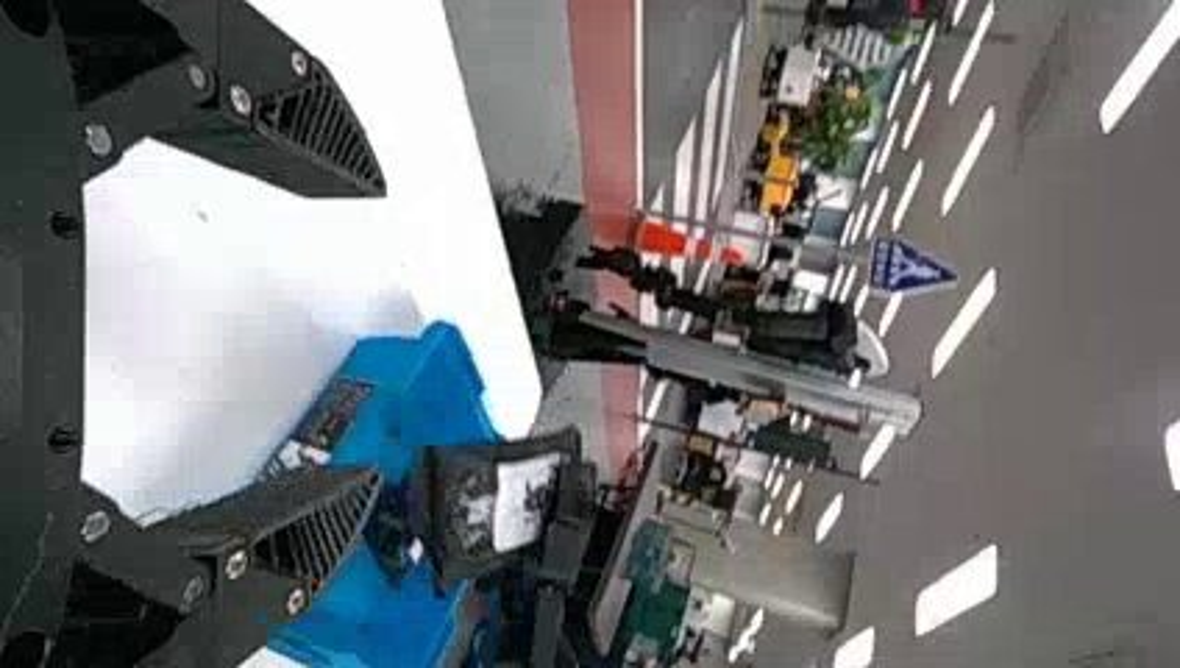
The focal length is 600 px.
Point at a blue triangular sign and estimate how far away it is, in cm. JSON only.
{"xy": [908, 271], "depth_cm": 339.7}
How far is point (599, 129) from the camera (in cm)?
308.4
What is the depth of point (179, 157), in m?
0.304
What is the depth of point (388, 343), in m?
0.454
